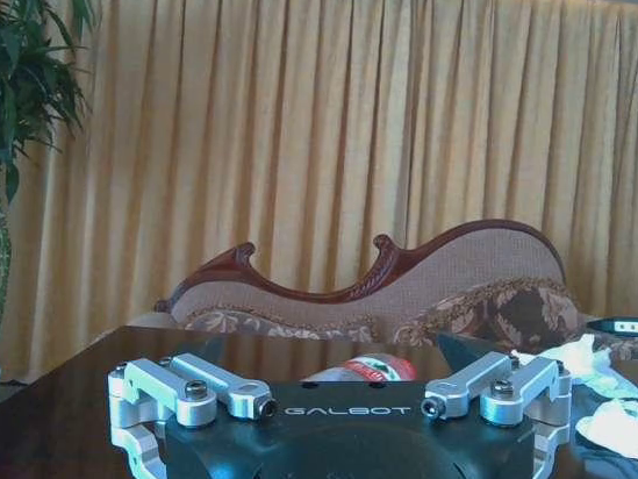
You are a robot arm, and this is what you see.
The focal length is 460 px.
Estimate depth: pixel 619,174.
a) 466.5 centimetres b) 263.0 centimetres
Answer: b
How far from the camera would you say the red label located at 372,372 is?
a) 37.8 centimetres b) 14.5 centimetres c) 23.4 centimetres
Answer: a
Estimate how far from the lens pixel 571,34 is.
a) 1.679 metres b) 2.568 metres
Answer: b
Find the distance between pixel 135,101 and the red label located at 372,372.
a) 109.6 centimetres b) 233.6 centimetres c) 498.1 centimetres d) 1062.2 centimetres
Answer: b
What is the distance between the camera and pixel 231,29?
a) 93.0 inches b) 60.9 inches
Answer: a
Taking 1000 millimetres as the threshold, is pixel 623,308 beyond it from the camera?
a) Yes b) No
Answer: a
